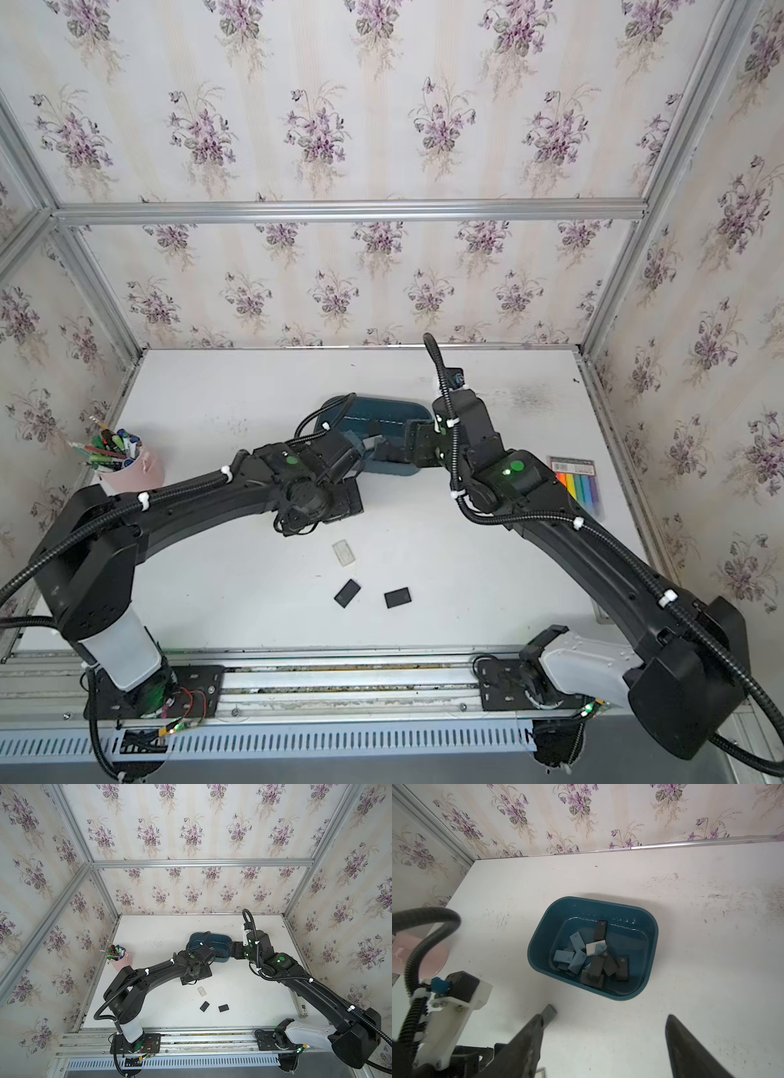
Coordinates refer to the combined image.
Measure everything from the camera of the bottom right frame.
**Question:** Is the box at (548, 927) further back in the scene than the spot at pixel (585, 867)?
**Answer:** no

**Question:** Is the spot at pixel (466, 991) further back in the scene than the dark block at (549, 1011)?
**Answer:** no

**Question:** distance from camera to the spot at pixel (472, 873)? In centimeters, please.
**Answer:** About 67.6 centimeters from the camera.

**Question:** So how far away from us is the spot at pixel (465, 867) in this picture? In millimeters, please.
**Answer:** 735 millimeters, roughly.

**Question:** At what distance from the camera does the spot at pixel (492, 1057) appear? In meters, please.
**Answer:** It's about 0.214 meters away.

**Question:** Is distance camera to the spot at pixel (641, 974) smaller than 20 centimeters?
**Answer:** no

